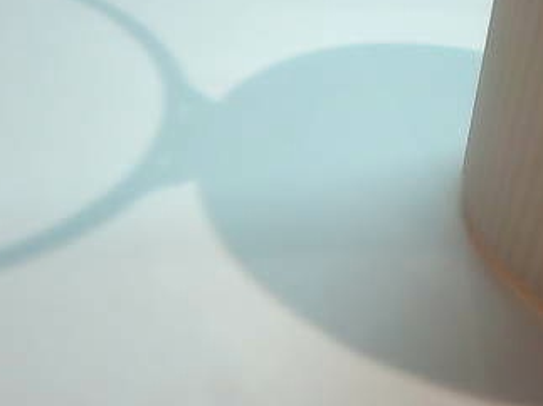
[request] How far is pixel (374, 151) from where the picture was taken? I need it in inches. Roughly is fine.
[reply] 15 in.
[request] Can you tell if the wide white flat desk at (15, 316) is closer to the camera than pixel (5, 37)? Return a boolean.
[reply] True
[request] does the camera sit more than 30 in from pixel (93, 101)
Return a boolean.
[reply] False
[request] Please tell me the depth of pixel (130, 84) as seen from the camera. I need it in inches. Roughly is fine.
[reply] 16 in.
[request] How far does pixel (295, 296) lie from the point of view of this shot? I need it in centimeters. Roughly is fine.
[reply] 30 cm.
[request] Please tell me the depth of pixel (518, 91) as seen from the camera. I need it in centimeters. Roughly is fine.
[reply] 27 cm.
